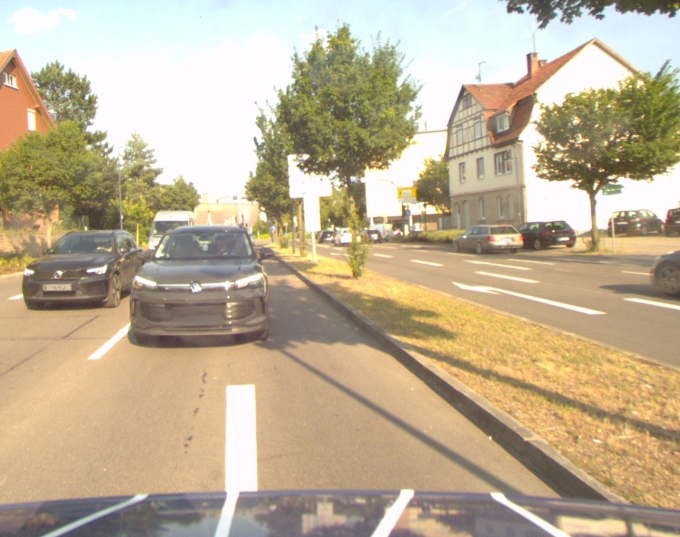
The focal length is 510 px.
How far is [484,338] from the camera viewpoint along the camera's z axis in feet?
24.2

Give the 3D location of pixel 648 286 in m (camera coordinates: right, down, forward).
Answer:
(7.04, 0.35, 14.03)

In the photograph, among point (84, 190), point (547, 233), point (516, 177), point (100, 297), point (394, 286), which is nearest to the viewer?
point (100, 297)

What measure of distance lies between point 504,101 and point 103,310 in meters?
36.4

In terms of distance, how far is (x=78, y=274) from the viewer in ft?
30.3

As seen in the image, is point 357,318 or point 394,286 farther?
point 394,286

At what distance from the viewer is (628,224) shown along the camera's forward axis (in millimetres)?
32194

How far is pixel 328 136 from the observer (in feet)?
37.2

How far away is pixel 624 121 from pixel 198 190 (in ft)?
116

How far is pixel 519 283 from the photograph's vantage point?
14.6 m

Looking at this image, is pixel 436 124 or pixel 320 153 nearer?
pixel 320 153

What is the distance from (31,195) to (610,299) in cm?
2290

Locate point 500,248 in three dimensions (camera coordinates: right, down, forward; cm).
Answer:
(695, -102, 2535)

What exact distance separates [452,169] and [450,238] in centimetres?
937

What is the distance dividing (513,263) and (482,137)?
2074 cm

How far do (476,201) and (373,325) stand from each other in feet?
116

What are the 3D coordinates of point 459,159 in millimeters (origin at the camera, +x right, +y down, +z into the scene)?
(9155, -8843, 43859)

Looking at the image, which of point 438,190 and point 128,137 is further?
point 438,190

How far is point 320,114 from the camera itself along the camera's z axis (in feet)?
38.2

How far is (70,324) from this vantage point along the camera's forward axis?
886 cm

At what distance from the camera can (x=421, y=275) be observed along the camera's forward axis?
1708cm

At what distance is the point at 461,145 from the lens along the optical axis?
42946 mm

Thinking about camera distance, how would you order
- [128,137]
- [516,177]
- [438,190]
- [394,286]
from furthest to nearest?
1. [438,190]
2. [128,137]
3. [516,177]
4. [394,286]
